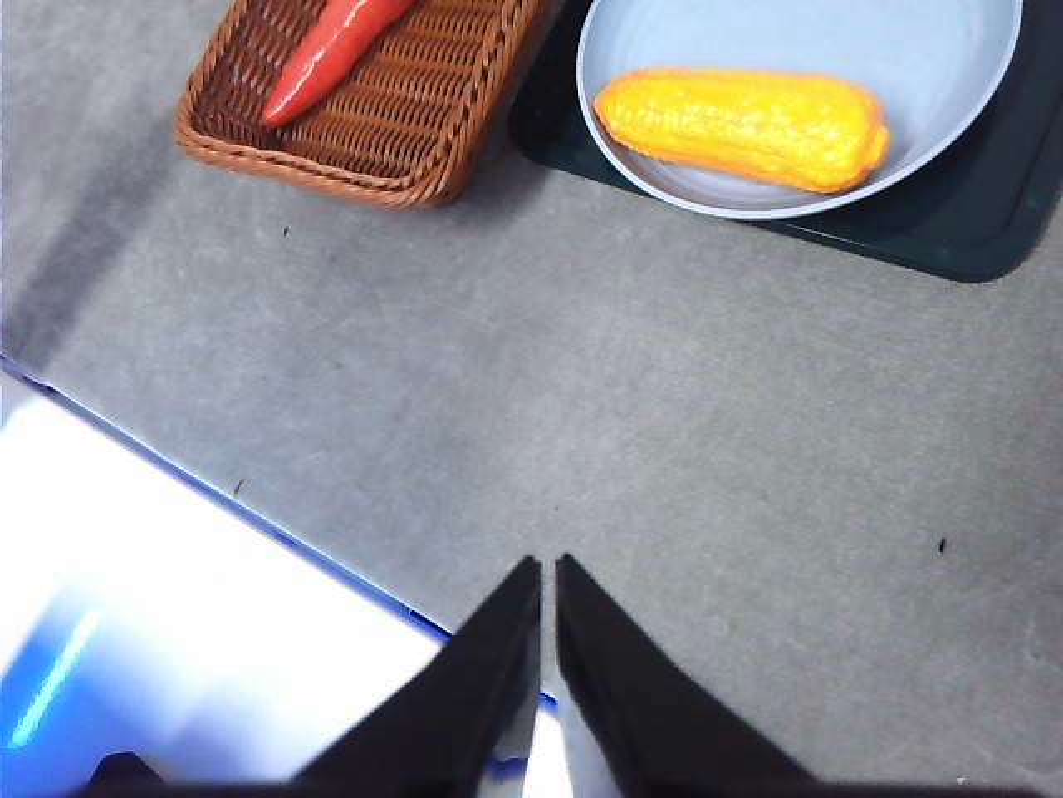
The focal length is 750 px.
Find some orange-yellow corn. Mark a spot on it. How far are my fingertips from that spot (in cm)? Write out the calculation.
Where the fingertips would meet: pixel (550, 576), depth ≈ 12.3 cm
Orange-yellow corn: pixel (806, 132), depth ≈ 31.5 cm
Ahead = object depth - fingertip depth = 31.5 - 12.3 = 19.2 cm
Right of the fingertips ≈ 10.8 cm
Down from the fingertips ≈ -14.0 cm
Total distance = sqrt(ahead^2 + right^2 + down^2) = sqrt(19.2^2 + 10.8^2 + (-14.0)^2) = 26.1 cm
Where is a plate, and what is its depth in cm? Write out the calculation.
Location: (932, 57)
Edges: (582, 109), (980, 109)
Apparent size = 980 - 582 = 398 px
Actual size ≈ 17.5 cm
Distance = focal length * actual size / apparent size = 750 * 17.5 / 398 = 33.0 cm
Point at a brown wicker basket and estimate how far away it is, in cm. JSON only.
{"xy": [396, 137], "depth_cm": 42.6}
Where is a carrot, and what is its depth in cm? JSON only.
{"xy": [349, 25], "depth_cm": 43.3}
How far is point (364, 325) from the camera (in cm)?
41.8
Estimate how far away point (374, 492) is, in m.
0.384
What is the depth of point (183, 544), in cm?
41.0
